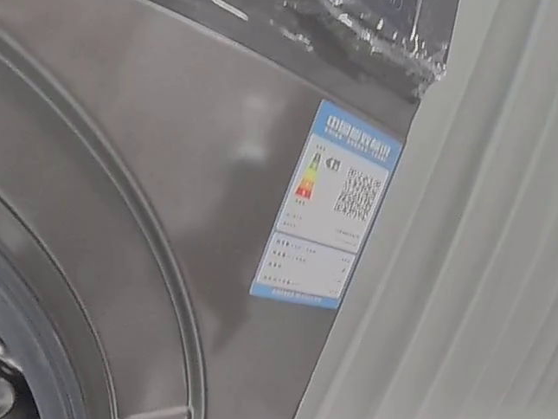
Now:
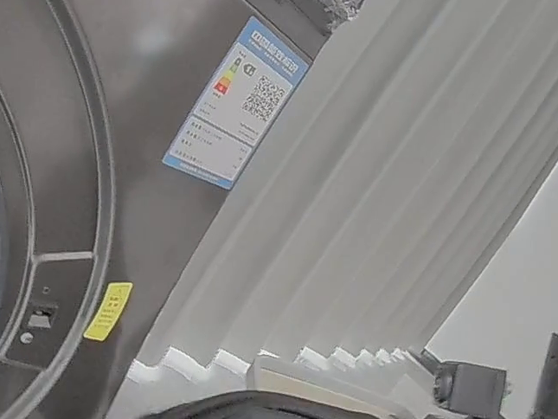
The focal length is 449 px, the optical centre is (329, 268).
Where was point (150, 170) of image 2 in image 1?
[243, 305]
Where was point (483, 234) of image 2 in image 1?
out of view
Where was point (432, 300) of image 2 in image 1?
out of view
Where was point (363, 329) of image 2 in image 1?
[508, 409]
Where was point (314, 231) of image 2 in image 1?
[440, 317]
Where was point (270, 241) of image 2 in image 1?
[395, 336]
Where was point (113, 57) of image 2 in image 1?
[166, 182]
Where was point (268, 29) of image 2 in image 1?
[345, 112]
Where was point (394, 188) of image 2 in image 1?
[514, 254]
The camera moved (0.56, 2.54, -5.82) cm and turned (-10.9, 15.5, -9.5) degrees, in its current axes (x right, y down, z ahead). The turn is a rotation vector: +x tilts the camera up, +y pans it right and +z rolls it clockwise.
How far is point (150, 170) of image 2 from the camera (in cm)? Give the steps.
In image 1: (243, 305)
Lens distortion: too large to triangulate
Depth ≈ 27.4 cm
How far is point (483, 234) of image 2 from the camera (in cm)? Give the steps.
In image 1: out of view, so can't triangulate
Depth ≈ 211.3 cm
